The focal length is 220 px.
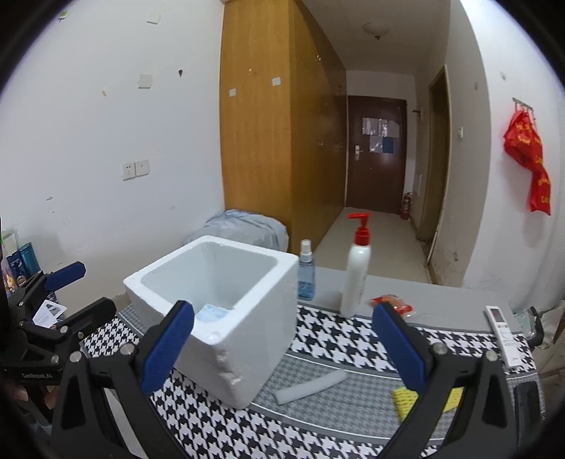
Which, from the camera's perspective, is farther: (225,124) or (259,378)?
(225,124)

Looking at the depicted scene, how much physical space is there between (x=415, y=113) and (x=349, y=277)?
3.704 metres

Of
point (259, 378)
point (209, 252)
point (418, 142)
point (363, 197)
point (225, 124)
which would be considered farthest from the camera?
point (363, 197)

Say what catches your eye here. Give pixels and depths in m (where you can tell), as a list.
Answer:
- pump bottle (357, 279): 0.351 m
- remote (503, 334)
- face mask (215, 312): 0.282 m
- blue spray bottle (306, 279): 0.436 m
- checkered cloth (339, 416): 0.209 m
- black-and-white houndstooth cloth (335, 339): 0.343 m

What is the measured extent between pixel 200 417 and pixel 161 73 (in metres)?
1.533

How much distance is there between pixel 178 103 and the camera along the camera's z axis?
1.053 metres

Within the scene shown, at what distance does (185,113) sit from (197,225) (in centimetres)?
79.4

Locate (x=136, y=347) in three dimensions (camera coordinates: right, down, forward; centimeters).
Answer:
(-5.8, 4.2, 6.4)

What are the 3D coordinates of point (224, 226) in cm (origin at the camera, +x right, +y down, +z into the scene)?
(-40.8, -9.4, 147.9)

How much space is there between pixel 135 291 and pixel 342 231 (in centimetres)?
272.9

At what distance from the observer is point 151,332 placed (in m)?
0.075

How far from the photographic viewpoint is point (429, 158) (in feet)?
6.689

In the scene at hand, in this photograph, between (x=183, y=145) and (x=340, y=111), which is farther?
(x=340, y=111)

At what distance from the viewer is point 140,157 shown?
0.944 metres

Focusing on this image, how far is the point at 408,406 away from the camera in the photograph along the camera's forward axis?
7.40 inches

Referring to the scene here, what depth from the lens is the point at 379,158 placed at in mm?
3236

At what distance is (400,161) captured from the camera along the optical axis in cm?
309.6

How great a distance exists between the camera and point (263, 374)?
25.0cm
